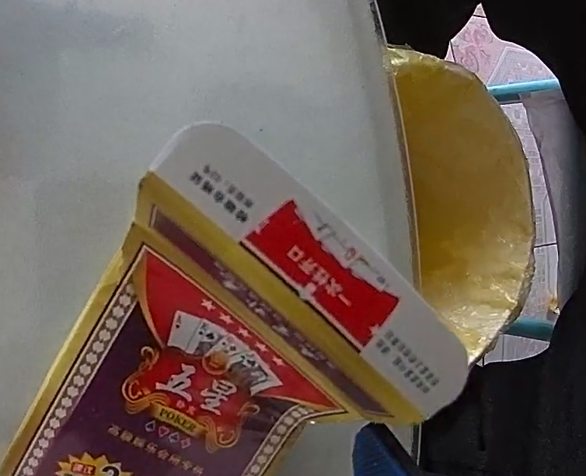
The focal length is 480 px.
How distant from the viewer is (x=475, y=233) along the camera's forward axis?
0.45 metres

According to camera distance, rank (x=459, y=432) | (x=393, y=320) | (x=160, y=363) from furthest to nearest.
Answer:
(x=459, y=432), (x=160, y=363), (x=393, y=320)

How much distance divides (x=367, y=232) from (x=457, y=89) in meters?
0.32

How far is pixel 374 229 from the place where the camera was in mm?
139

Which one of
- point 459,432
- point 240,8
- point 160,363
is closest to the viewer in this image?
point 160,363

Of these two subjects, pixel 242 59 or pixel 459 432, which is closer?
pixel 242 59

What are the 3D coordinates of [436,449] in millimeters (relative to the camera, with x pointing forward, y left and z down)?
(388, -139, 181)

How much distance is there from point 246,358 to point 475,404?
0.36 meters

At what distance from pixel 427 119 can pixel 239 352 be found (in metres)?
0.42

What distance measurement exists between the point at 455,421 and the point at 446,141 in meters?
0.26

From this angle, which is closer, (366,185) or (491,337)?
(366,185)

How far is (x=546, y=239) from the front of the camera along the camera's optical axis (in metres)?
0.92

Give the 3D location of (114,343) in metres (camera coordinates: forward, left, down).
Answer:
(0.092, 0.037, 0.022)

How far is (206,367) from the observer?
9.8 cm

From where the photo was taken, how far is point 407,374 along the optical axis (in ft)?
0.25

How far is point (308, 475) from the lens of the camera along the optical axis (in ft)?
0.44

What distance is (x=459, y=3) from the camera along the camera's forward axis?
42.4 cm

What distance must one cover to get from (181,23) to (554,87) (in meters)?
0.49

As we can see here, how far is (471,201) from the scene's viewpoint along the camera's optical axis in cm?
46.1

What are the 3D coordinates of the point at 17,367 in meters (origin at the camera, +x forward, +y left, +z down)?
(0.104, 0.070, 0.033)

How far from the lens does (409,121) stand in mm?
479

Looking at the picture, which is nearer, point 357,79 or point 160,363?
point 160,363
